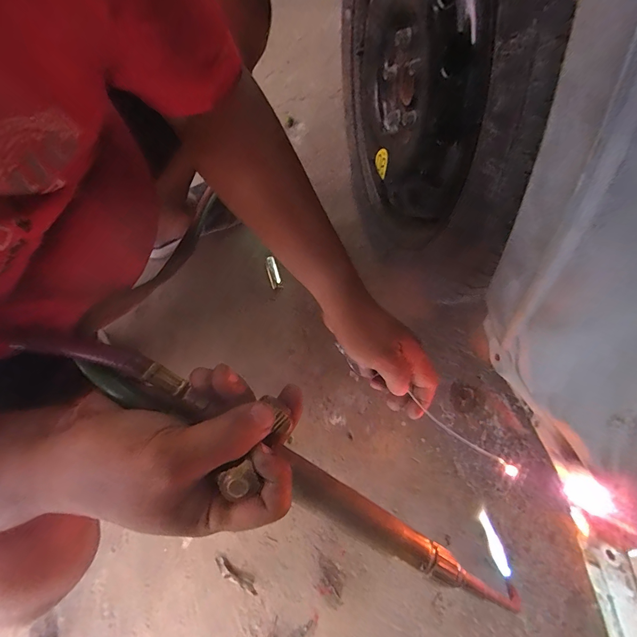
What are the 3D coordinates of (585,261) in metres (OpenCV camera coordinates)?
(0.154, -0.033, 0.197)

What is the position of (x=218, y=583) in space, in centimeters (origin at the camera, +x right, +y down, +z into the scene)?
(-17.1, 45.4, 58.4)

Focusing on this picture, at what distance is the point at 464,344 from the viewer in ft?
2.384

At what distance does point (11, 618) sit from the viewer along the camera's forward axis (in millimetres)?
271

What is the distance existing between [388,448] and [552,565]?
1.113 feet

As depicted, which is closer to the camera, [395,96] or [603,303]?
[603,303]

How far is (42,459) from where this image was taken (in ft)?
0.601

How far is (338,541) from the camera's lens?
60.5 centimetres

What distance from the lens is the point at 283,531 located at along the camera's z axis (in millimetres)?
609

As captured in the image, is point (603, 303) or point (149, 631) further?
point (149, 631)

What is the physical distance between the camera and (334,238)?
1.135 ft

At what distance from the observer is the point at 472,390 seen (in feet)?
2.291

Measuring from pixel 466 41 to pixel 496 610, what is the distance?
0.840m

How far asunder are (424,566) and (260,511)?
0.146m

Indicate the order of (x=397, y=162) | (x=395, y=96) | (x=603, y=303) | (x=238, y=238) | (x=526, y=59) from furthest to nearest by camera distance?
(x=238, y=238)
(x=397, y=162)
(x=395, y=96)
(x=526, y=59)
(x=603, y=303)

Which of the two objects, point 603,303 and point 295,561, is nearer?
point 603,303

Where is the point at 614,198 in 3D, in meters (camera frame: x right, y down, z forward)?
(0.146, -0.059, 0.168)

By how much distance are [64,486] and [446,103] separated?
0.527 m

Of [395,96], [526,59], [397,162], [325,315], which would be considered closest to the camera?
[526,59]

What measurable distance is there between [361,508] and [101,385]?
19.9 cm

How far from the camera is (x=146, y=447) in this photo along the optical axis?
176mm

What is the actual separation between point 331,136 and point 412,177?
42.6cm

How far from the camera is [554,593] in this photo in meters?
0.591
